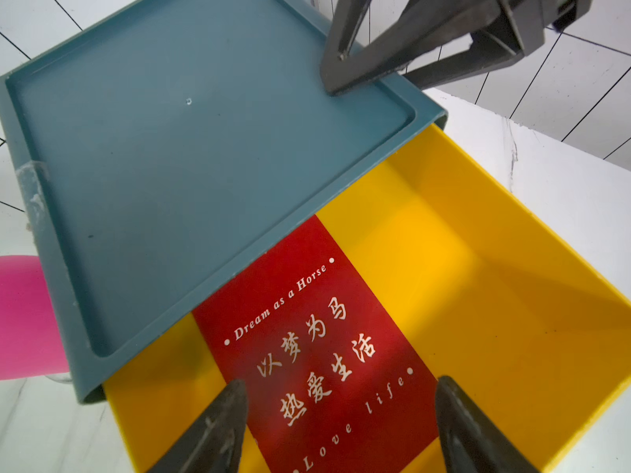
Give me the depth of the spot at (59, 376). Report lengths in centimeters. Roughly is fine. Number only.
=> 33
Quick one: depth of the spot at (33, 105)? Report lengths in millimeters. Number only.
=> 163
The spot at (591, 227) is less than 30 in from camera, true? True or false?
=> true
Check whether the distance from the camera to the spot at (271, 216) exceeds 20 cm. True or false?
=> false
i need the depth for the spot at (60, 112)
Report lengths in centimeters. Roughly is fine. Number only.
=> 15
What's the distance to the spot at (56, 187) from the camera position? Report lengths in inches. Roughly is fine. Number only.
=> 5
